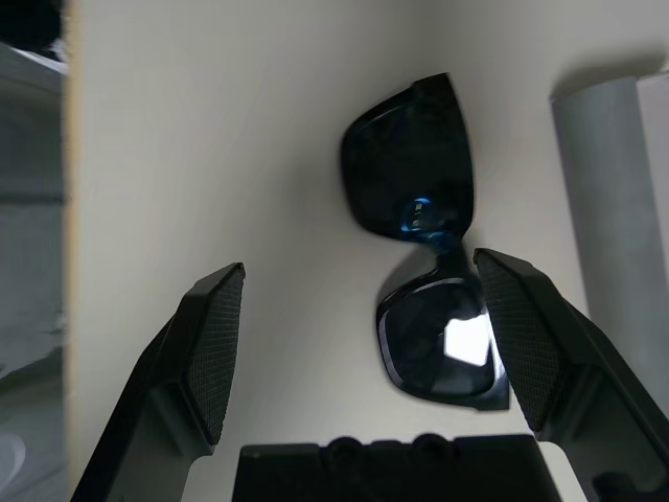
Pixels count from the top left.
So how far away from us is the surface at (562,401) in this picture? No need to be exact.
0.08 m

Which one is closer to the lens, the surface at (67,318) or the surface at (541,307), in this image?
the surface at (541,307)

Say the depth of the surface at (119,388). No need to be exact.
0.19 m

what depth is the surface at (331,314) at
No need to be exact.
0.19 m

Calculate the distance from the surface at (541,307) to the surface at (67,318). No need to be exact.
0.19 m

